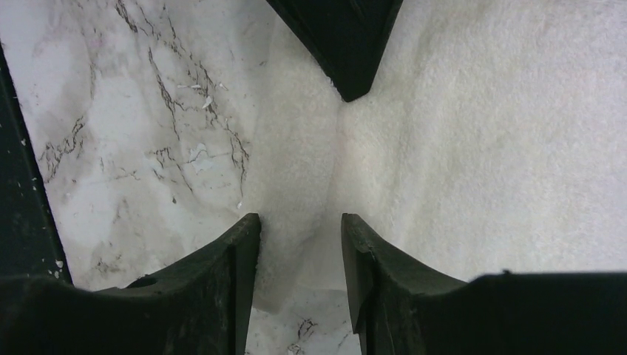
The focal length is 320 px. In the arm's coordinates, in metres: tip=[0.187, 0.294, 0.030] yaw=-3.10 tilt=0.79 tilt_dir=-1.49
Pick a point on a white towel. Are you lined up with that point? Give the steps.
White towel: at (471, 157)
Where the gripper would land, going straight down: (302, 215)
Offset right in the picture ~ 0.078 m
Offset up in the picture ~ 0.029 m
Picture right, in the arm's axes = (cos(yaw), sin(yaw)) = (cos(-3.10), sin(-3.10)) = (-0.999, -0.042)
Picture up, in the arm's axes = (-sin(yaw), cos(yaw)) = (0.042, -0.999)
Move = offset right * picture right + offset up * picture up = 0.078 * (-0.999, -0.042) + 0.029 * (0.042, -0.999) = (-0.077, -0.032) m
New position = tip + move = (0.187, 0.294) + (-0.077, -0.032) = (0.110, 0.262) m
Length of the move = sqrt((-0.077)**2 + (-0.032)**2) = 0.083 m
Lined up (within 0.02 m)? 0.083 >= 0.02, so no
